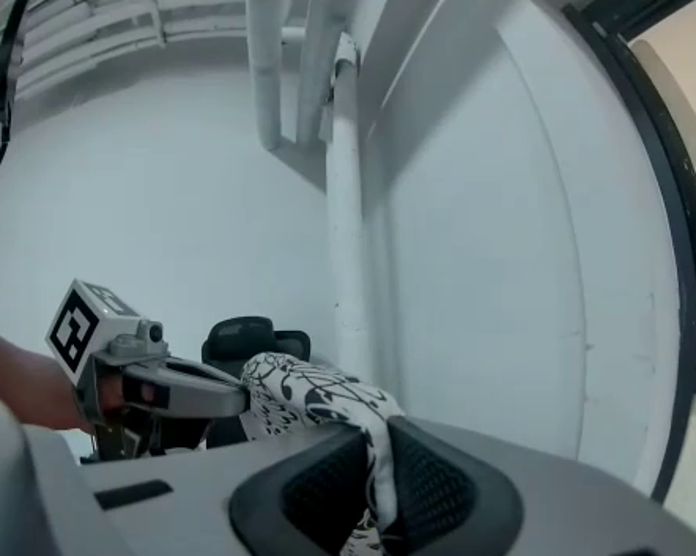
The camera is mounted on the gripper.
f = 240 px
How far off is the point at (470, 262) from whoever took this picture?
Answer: Depth: 48.2 cm.
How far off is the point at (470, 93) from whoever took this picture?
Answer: Depth: 43.1 cm.
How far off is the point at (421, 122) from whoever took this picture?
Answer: Depth: 65.7 cm.
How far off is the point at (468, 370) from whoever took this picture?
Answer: Depth: 48.0 cm.
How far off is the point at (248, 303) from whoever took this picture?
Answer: Depth: 113.4 cm.
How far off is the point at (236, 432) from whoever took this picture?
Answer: Depth: 83.2 cm.
